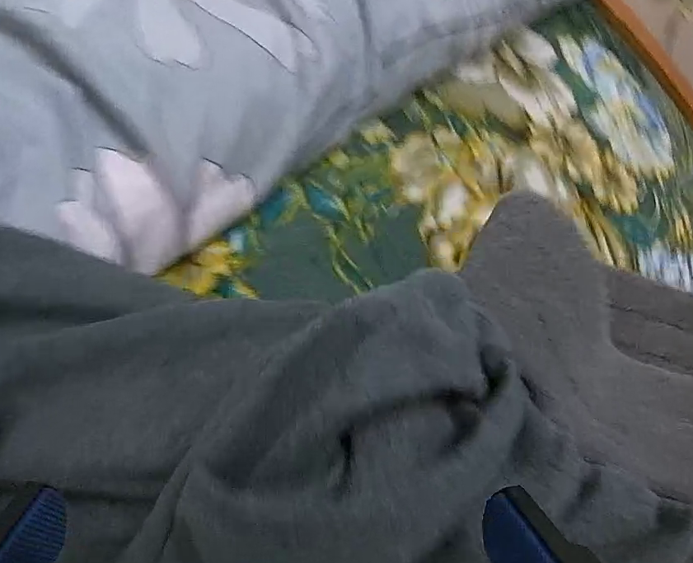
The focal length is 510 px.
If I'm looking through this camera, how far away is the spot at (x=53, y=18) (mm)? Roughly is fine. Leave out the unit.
207
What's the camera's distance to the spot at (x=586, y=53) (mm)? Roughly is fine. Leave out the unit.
523
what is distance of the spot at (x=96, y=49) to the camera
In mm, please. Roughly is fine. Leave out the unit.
211
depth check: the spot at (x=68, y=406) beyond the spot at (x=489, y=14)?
No.
